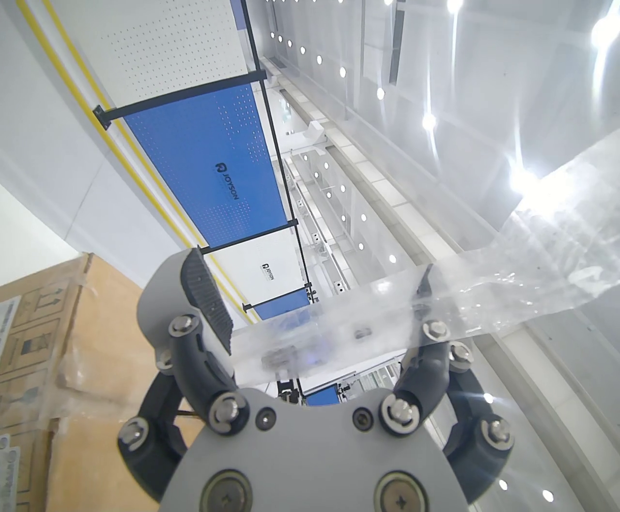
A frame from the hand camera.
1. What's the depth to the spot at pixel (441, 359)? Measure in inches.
about 2.9 inches
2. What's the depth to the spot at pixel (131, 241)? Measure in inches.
about 57.5 inches
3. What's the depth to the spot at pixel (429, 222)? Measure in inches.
about 221.5 inches
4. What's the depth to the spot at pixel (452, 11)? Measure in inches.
about 135.6 inches
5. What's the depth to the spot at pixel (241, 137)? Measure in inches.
about 74.5 inches
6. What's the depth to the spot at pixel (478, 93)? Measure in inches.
about 146.6 inches
